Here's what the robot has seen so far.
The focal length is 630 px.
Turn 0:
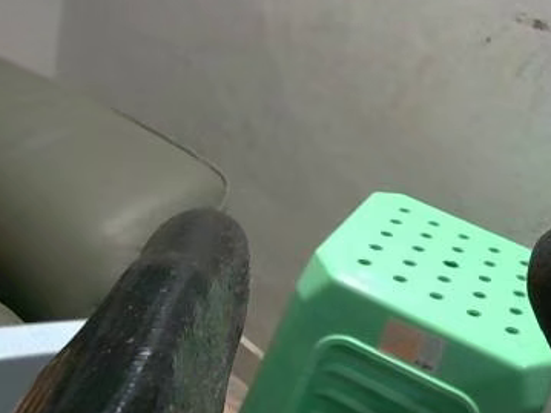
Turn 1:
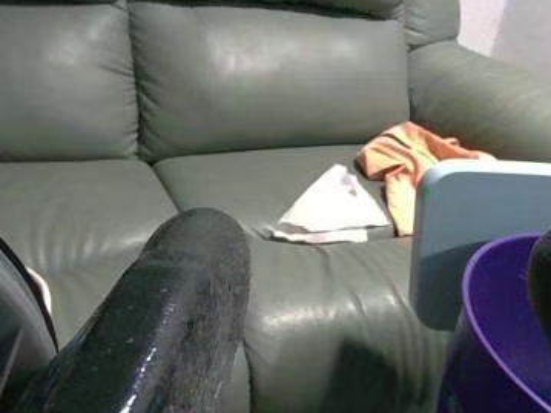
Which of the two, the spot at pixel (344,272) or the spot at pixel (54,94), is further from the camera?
The spot at pixel (54,94)
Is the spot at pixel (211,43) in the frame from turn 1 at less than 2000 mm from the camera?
Yes
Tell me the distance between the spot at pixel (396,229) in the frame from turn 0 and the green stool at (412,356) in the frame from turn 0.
169 mm
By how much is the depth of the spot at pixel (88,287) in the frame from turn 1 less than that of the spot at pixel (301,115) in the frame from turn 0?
324 mm
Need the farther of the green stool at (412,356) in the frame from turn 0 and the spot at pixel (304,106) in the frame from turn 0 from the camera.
The spot at pixel (304,106) in the frame from turn 0
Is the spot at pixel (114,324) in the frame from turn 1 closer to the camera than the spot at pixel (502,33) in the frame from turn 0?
Yes
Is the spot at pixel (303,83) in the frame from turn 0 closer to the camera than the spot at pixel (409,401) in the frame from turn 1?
No
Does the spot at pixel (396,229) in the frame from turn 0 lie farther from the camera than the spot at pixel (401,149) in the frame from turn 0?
No
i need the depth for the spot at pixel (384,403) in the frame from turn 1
743 mm
